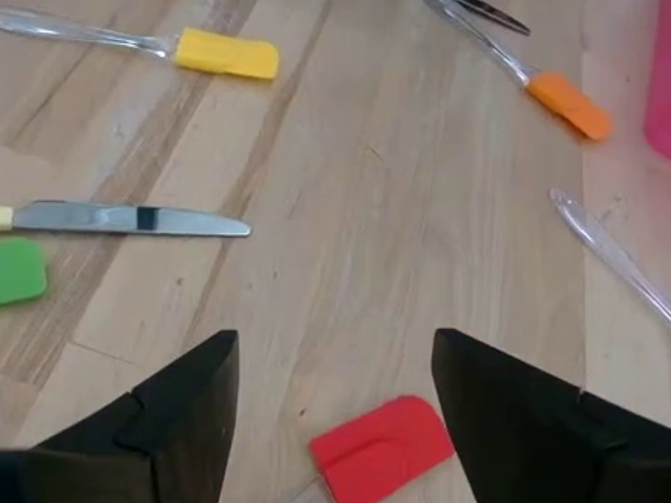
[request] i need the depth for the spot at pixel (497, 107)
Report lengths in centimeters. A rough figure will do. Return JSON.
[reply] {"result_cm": 34}
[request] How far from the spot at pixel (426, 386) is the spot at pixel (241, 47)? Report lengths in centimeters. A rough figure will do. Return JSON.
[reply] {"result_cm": 22}
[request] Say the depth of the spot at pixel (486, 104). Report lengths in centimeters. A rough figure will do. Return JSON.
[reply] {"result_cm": 34}
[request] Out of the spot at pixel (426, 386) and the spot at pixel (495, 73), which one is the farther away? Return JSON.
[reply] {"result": "spot at pixel (495, 73)"}
